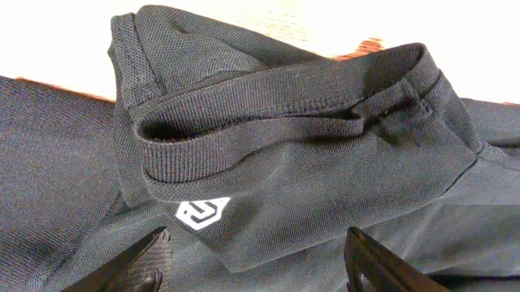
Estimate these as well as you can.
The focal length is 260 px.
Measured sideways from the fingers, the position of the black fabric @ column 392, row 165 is eight centimetres to the right.
